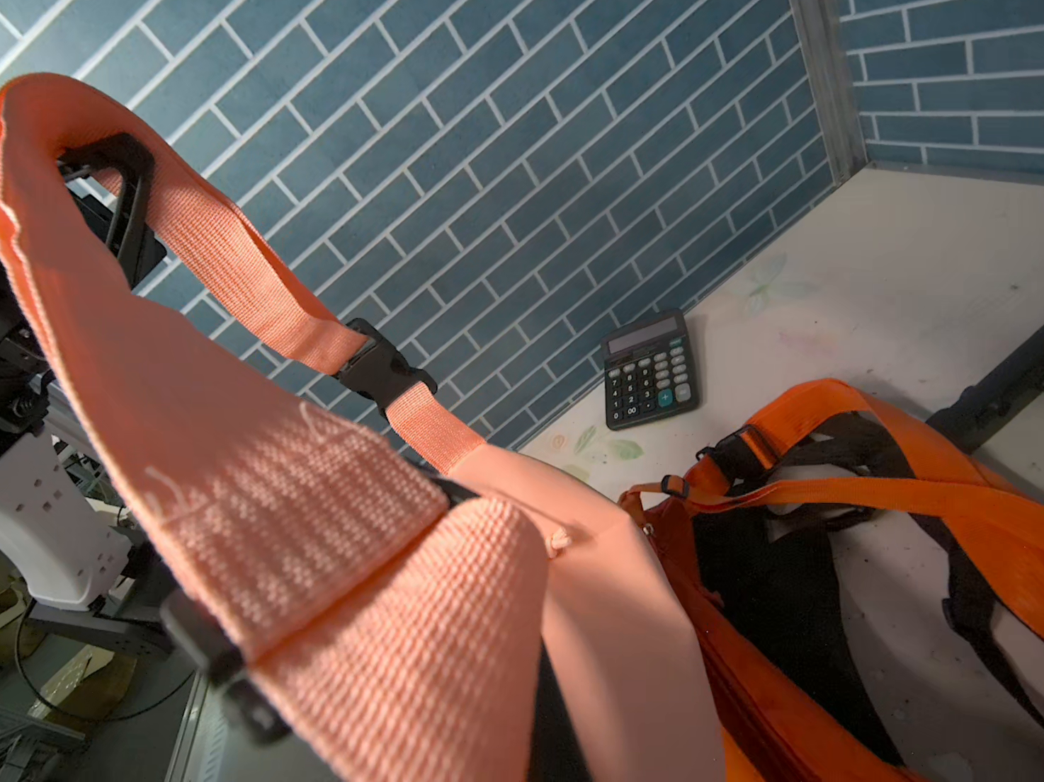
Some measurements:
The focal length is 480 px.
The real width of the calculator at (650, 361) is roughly 5 inches.
